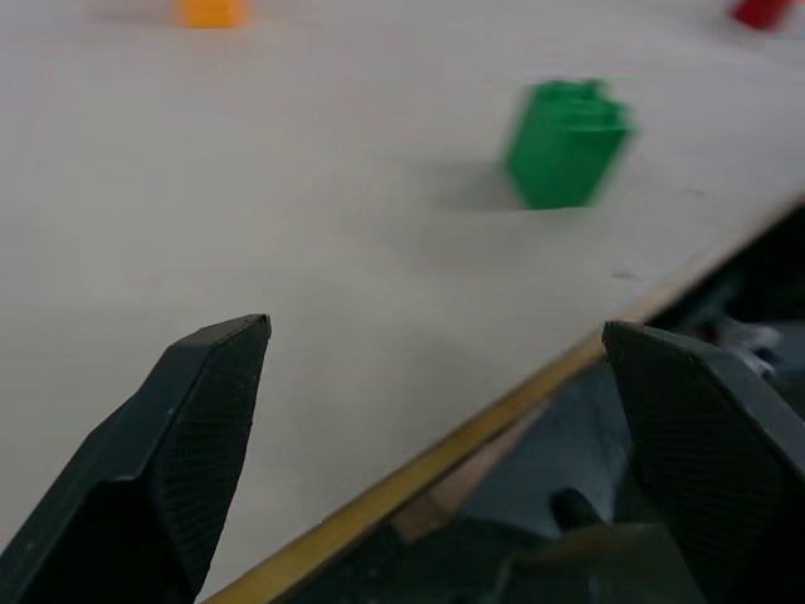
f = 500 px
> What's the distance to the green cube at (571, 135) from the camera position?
17.6 centimeters
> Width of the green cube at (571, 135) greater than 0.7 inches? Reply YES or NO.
YES
